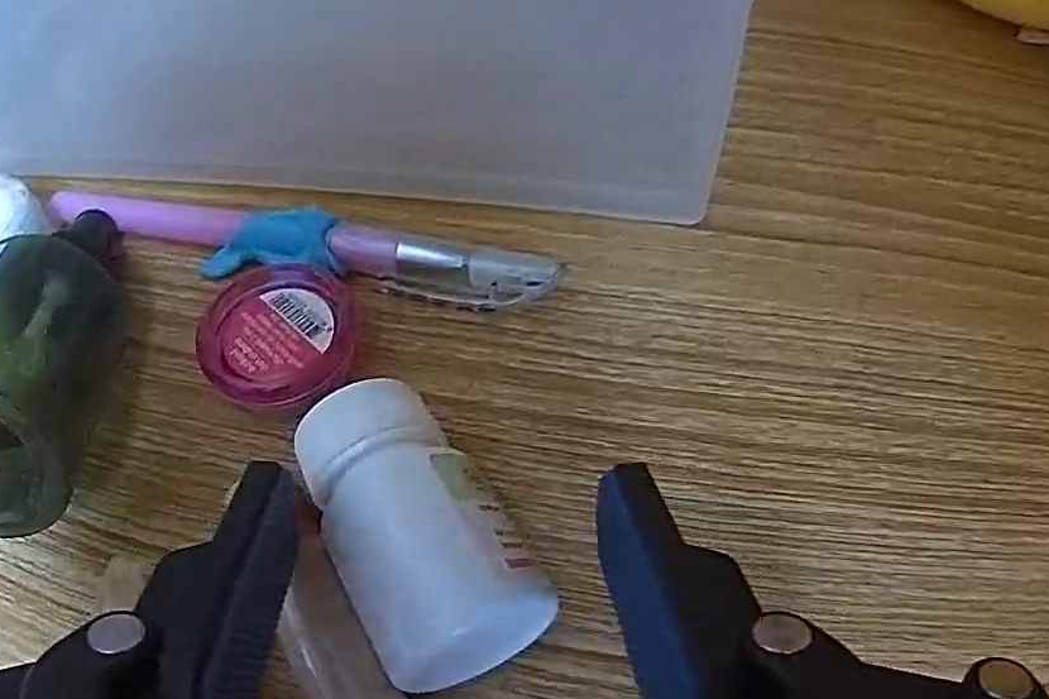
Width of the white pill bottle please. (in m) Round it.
0.03 metres

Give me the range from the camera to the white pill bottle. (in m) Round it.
0.11 metres

